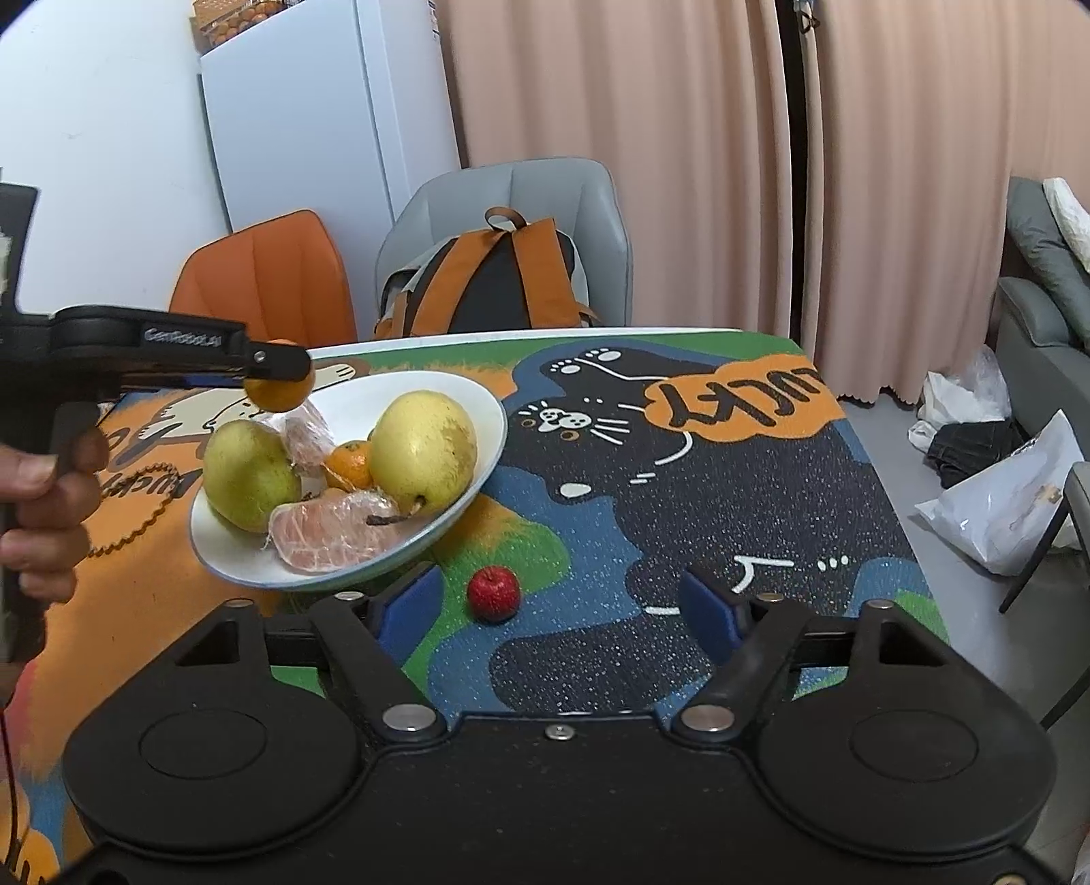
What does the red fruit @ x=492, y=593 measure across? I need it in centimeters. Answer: Looks like 2.5 centimeters.
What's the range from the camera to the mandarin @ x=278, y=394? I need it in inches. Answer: Maybe 9.1 inches.
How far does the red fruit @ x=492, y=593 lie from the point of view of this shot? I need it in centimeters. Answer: Depth: 21.6 centimeters.
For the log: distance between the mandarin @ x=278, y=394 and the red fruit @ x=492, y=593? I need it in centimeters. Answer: About 14.8 centimeters, straight-line.
